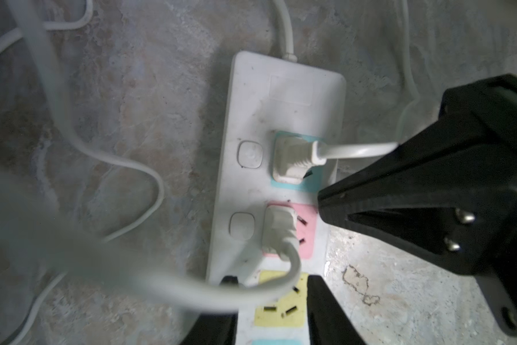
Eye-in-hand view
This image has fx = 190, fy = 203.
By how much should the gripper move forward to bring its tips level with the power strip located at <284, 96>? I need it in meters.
Approx. 0.069 m
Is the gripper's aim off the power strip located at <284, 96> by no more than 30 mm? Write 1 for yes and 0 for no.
0
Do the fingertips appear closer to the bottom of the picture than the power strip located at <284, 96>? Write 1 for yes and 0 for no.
1
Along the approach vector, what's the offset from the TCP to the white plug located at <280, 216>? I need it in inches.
Approx. 1.2 in
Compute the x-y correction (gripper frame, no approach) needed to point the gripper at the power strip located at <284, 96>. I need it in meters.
Right 0.007 m, then up 0.074 m
